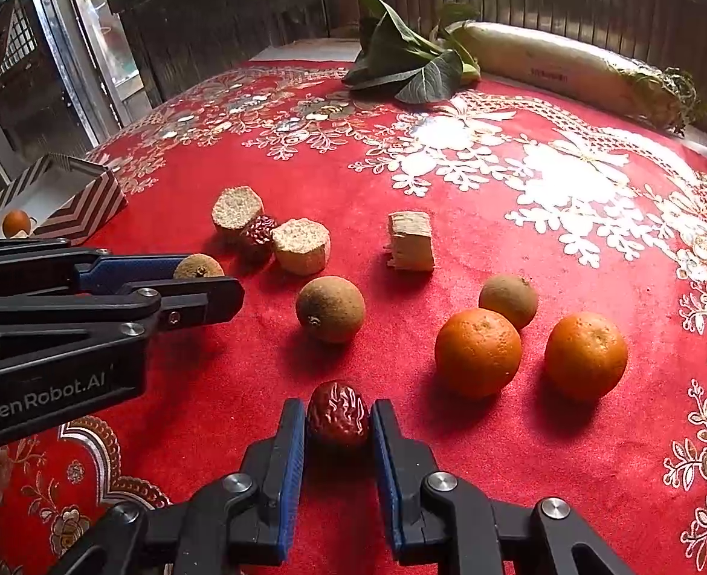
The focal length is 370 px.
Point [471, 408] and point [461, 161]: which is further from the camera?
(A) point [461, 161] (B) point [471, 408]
(A)
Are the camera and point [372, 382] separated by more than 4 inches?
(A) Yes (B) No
(A)
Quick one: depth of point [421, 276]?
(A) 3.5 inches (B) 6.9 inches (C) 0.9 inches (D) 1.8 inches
(B)
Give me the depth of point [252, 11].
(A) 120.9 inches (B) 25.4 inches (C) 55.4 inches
(B)
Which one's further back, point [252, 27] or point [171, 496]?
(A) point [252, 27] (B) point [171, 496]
(A)
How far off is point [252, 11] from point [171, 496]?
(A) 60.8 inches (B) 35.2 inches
(B)
